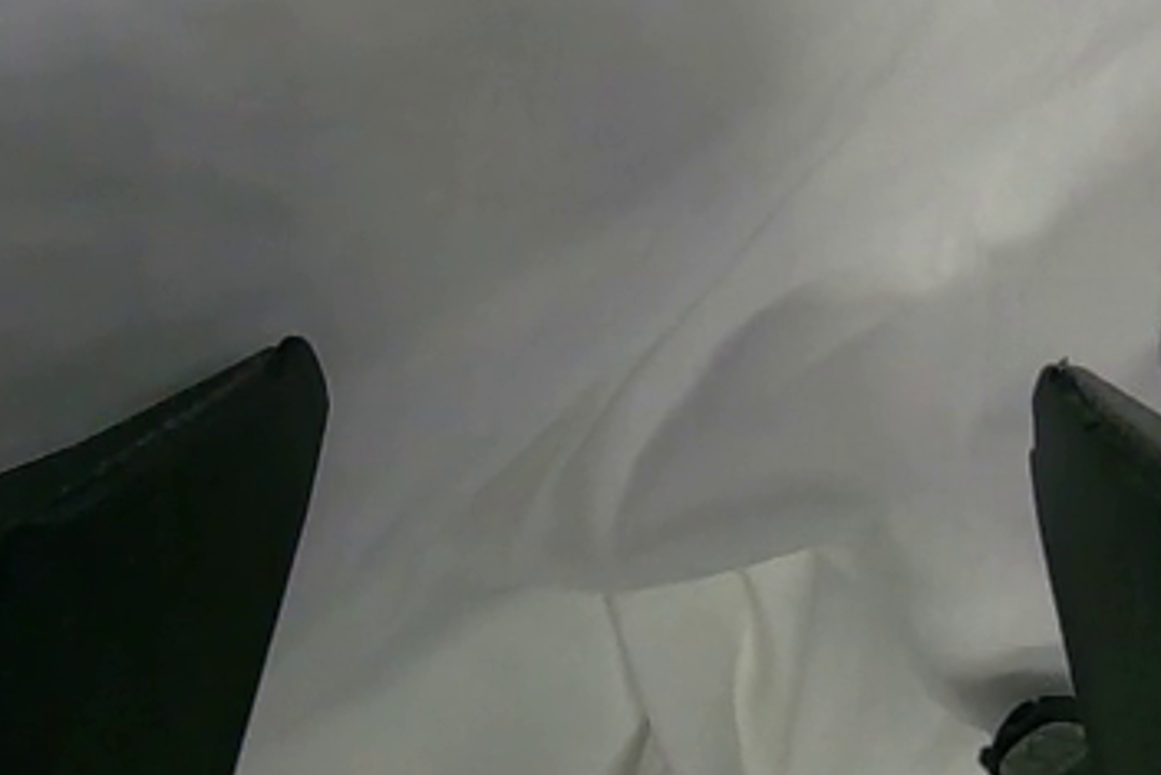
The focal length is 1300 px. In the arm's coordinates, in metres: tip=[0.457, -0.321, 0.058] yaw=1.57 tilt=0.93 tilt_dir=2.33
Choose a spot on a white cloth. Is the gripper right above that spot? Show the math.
White cloth: at (687, 156)
Spot straight below the gripper: (492, 304)
Error right in the image ≈ 0.034 m
Error up in the image ≈ 0.015 m
Image right, in the arm's axes = (cos(yaw), sin(yaw)) = (cos(1.57), sin(1.57)) = (0.001, 1.000)
Image up, in the arm's axes = (-sin(yaw), cos(yaw)) = (-1.000, 0.001)
Move = error right × image right + error up × image up = 0.034 × (0.001, 1.000) + 0.015 × (-1.000, 0.001) = (-0.015, 0.034) m
Target = tip + move = (0.457, -0.321) + (-0.015, 0.034) = (0.442, -0.287) m
Distance to move = √((-0.015)² + 0.034²) = 0.037 m
Lined up (within 0.02 m)? 0.037 ≥ 0.02, so no
